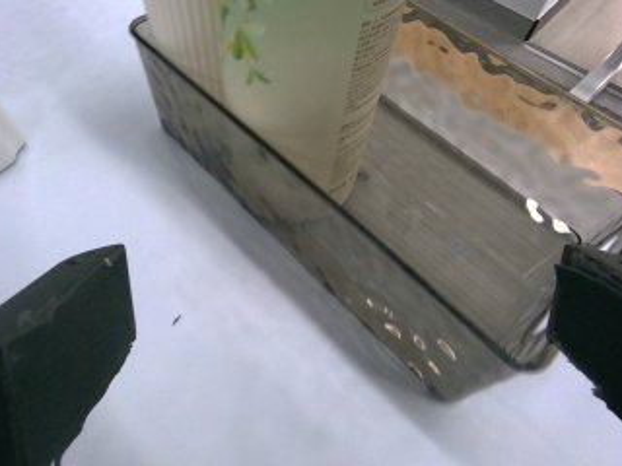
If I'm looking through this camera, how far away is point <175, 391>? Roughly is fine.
around 21 cm
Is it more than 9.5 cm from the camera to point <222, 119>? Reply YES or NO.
YES
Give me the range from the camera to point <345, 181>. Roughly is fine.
around 24 cm
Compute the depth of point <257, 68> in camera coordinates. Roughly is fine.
around 17 cm
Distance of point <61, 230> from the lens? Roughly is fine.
around 25 cm
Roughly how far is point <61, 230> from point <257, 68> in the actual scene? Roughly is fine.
around 16 cm
